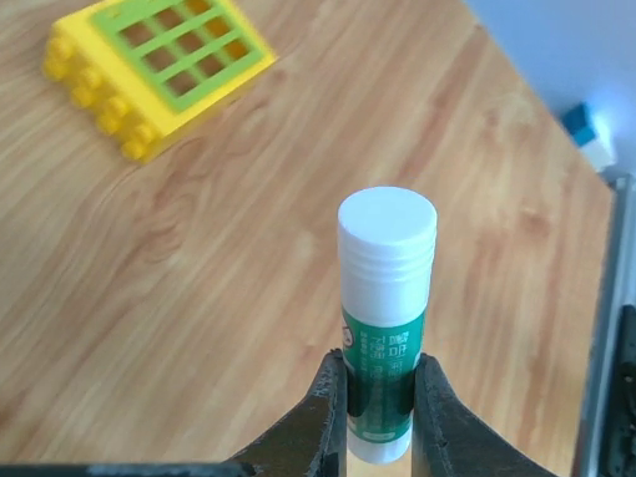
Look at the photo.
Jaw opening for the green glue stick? 2 cm.
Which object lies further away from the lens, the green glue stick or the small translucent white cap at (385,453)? The small translucent white cap.
